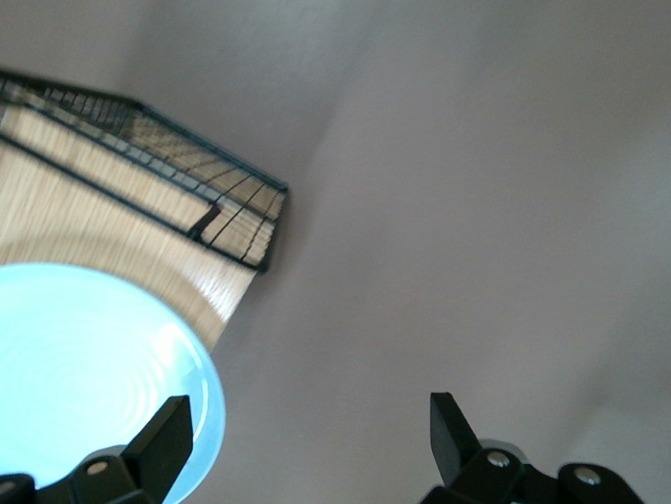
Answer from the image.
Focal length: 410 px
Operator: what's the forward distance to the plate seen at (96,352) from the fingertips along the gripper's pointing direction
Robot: About 8.1 cm
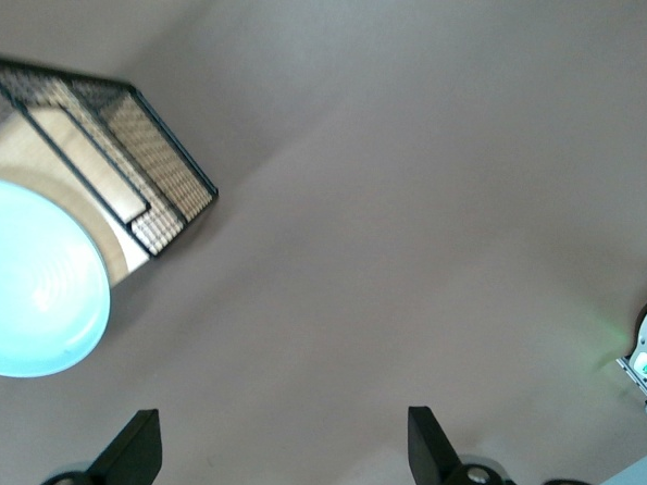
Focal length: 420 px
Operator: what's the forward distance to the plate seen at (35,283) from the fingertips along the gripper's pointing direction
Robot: About 21.9 cm
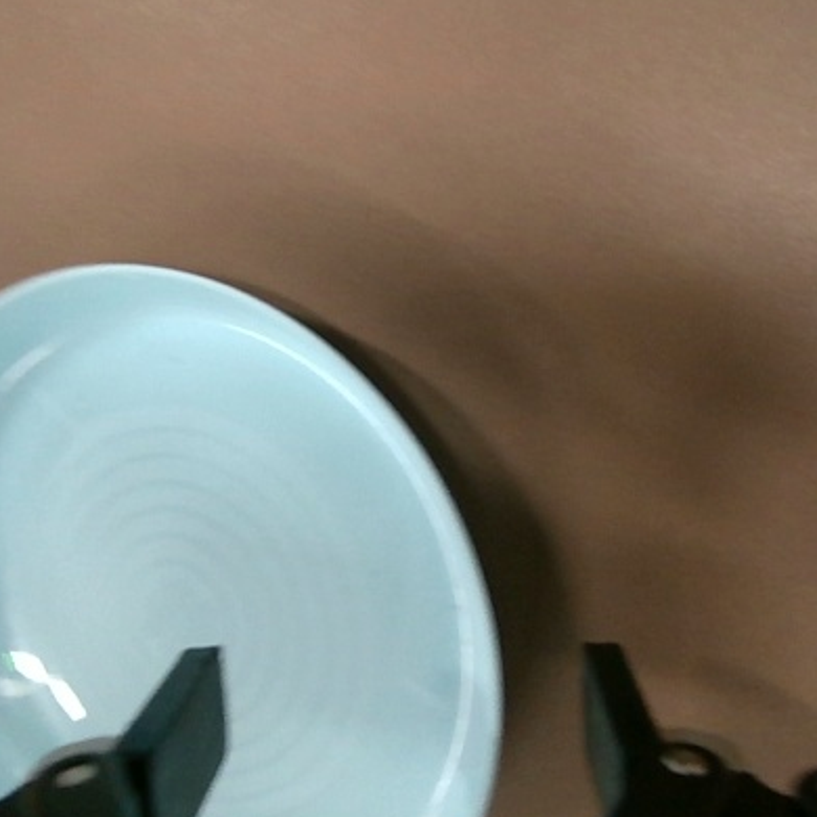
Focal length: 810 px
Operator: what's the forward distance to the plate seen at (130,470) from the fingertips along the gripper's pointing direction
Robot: About 5.1 cm
